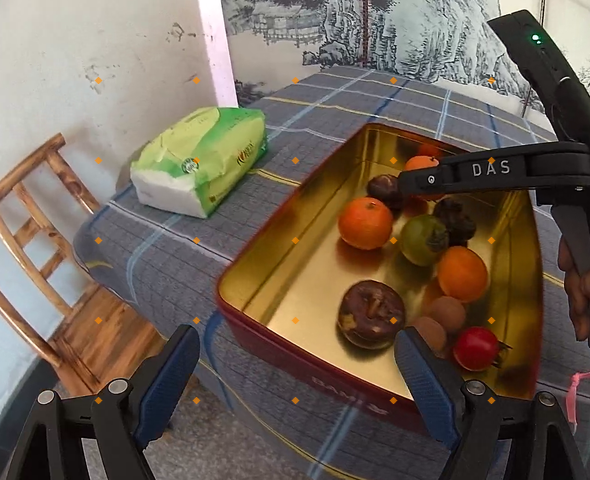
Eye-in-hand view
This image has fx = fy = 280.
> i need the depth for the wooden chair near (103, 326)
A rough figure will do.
Roughly 51 cm from the viewpoint.
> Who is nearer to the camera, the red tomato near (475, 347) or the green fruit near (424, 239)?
That's the red tomato.
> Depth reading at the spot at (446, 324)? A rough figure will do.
Looks like 15 cm.
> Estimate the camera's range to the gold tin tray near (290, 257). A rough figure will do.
Somewhere near 21 cm.
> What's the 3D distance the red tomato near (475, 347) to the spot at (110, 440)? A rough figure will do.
Somewhere around 17 cm.
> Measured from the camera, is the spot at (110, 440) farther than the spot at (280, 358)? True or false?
False
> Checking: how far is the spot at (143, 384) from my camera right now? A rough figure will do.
I'd estimate 7 cm.
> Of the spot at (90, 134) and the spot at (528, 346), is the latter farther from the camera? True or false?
False
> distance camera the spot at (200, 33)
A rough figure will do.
Maybe 78 cm.
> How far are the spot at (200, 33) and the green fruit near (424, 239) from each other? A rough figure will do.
Close to 106 cm.
